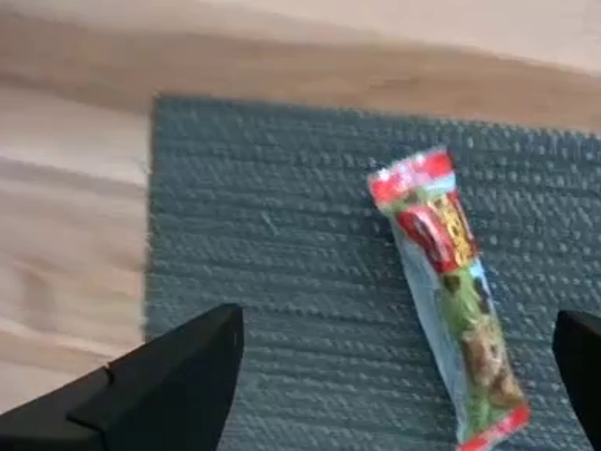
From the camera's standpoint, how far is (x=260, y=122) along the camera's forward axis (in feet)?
0.771

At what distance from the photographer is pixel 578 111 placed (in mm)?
206

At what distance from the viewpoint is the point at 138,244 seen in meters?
0.253

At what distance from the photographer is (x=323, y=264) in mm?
235

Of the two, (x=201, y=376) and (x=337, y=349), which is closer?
(x=201, y=376)

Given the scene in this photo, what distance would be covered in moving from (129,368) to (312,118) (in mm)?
172

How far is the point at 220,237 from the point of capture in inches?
9.61

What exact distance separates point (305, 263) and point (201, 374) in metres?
0.153

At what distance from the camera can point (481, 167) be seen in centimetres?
21.7

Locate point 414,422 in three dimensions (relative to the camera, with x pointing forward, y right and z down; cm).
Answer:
(23.3, 5.5, 9.5)

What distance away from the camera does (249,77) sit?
23.4 cm

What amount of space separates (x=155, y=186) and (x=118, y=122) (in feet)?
0.112

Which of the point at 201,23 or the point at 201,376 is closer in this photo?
the point at 201,376

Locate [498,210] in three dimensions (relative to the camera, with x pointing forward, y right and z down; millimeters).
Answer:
(217, 89, -7)

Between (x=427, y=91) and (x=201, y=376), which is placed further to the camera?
(x=427, y=91)

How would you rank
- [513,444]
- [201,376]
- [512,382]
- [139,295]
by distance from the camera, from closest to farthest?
[201,376], [512,382], [513,444], [139,295]

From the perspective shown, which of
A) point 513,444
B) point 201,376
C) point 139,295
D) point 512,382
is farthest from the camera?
point 139,295

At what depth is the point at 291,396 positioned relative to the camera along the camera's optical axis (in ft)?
0.802

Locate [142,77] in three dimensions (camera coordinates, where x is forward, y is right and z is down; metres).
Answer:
(0.244, -0.072, -0.068)

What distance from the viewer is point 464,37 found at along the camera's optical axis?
0.701ft

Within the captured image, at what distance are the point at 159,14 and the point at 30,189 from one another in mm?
105

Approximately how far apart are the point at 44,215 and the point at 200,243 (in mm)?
80

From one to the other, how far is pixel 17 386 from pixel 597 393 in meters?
0.280
